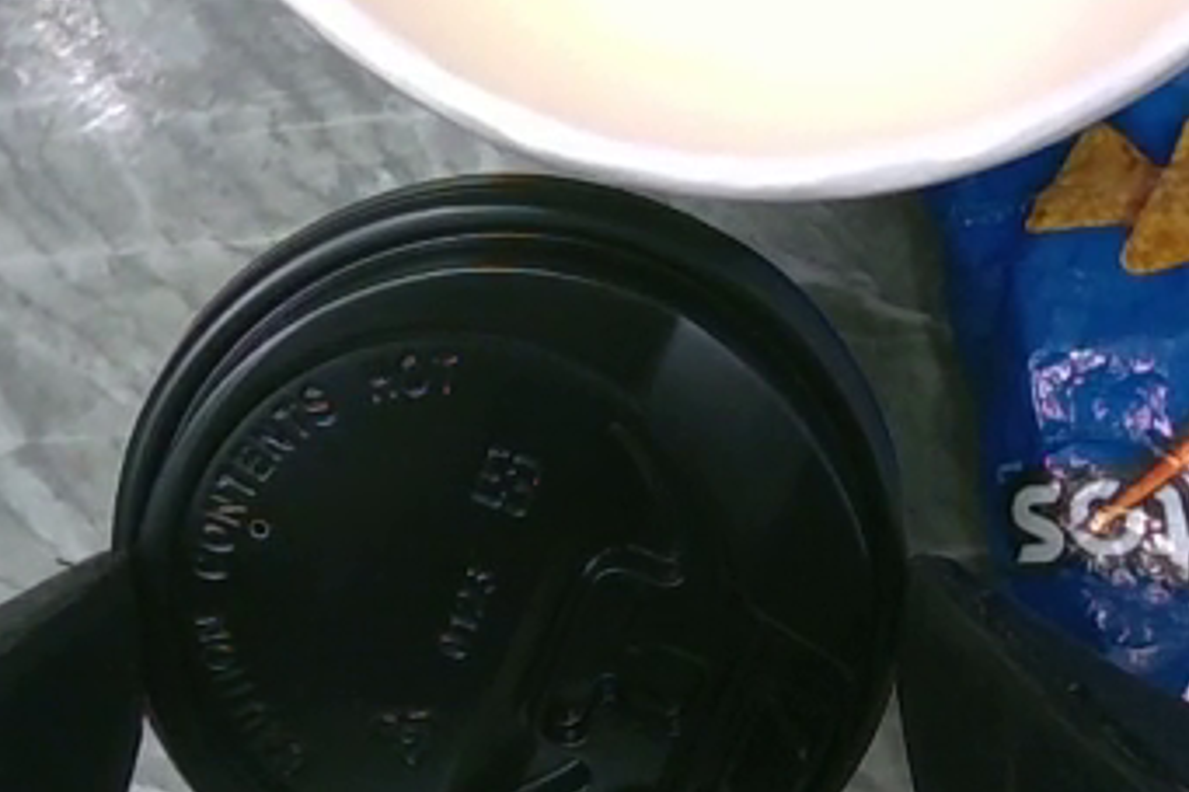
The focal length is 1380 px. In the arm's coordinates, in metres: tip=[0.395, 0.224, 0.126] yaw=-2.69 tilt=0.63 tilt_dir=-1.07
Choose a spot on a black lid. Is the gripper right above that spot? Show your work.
Black lid: pixel (507, 525)
Spot straight below the gripper: (517, 584)
Error right in the picture ≈ 0.000 m
Error up in the picture ≈ 0.009 m
Picture right, in the arm's axes = (cos(yaw), sin(yaw)) = (cos(-2.69), sin(-2.69)) = (-0.900, -0.436)
Picture up, in the arm's axes = (-sin(yaw), cos(yaw)) = (0.436, -0.900)
Move = error right × picture right + error up × picture up = 0.000 × (-0.900, -0.436) + 0.009 × (0.436, -0.900) = (0.004, -0.008) m
New position = tip + move = (0.395, 0.224) + (0.004, -0.008) = (0.399, 0.216) m
Length of the move = √(0.004² + (-0.008)²) = 0.009 m
Lined up (within 0.02 m)? 0.009 < 0.02, so yes
